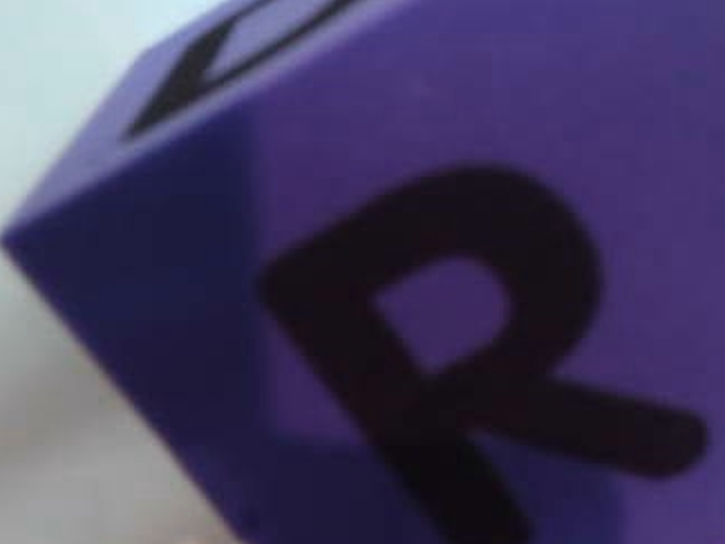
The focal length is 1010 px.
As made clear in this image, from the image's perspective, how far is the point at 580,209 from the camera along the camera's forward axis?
66mm

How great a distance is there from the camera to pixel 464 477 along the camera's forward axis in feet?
0.247

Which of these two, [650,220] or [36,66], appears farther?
[36,66]

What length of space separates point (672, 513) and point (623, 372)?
13 mm

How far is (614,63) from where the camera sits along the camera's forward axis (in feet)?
0.201

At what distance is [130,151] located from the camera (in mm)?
65

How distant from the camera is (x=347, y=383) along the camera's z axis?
7.2 cm

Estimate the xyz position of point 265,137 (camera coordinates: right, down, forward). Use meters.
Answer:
(-0.006, -0.008, 0.064)

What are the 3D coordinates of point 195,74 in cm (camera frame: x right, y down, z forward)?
(-1.3, -1.5, 7.7)

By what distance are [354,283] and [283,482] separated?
0.017 metres

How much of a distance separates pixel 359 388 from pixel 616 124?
2.5 centimetres

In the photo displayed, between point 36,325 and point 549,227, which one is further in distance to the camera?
point 36,325

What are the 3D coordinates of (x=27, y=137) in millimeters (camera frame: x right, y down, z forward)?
(-38, -15, 117)

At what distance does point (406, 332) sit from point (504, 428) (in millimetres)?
11

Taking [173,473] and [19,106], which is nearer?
[19,106]

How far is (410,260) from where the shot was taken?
2.65 inches

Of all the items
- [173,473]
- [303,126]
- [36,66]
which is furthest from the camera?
[173,473]

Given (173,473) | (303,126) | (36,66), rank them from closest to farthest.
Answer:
(303,126) < (36,66) < (173,473)

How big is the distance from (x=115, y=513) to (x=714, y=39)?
10.9 centimetres

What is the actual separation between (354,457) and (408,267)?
16 millimetres

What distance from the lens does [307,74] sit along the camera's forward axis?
0.062 metres

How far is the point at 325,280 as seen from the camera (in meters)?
0.068

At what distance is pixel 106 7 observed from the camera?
110mm
